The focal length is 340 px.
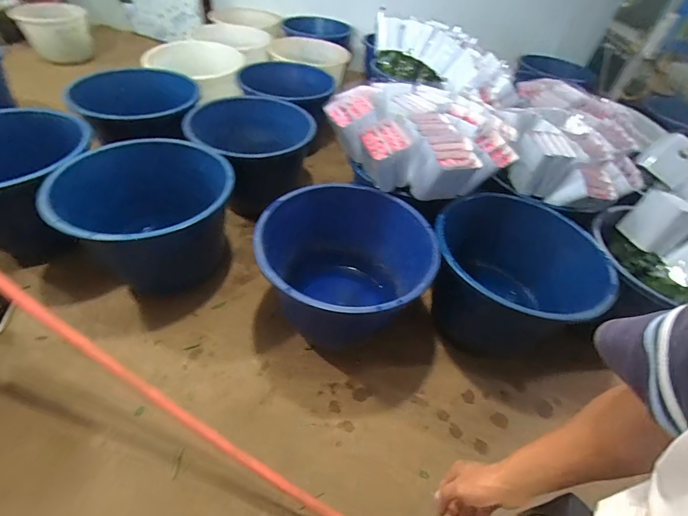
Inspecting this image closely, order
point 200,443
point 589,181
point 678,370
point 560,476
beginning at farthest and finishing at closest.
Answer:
point 589,181 > point 200,443 > point 560,476 > point 678,370

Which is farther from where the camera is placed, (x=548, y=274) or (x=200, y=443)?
(x=548, y=274)

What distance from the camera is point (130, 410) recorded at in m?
1.256

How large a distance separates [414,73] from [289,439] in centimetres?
236.8

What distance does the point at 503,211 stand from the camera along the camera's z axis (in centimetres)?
146.3

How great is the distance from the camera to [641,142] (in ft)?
5.254

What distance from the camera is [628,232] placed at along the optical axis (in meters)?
1.374

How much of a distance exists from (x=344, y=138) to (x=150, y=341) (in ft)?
3.708

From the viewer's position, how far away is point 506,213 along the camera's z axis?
1460 millimetres

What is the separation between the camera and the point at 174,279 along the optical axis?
1.536 m

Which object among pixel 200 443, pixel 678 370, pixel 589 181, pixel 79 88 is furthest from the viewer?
pixel 79 88

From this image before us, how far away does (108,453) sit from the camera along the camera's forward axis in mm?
1125

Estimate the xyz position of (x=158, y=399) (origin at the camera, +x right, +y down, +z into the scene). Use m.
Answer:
(-0.557, 0.424, 1.034)

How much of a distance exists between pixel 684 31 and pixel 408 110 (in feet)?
5.248

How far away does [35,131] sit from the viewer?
4.853ft

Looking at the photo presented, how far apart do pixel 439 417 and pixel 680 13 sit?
2187 millimetres

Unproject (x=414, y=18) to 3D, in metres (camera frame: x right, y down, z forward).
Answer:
(0.447, -1.519, 2.182)

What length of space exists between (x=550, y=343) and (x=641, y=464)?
1.124 meters

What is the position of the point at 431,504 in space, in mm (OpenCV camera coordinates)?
(278, 783, 1095)

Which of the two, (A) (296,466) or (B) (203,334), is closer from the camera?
(A) (296,466)

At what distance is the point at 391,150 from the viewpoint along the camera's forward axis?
1293 mm

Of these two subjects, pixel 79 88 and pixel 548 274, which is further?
pixel 79 88

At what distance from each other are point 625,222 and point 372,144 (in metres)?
1.054
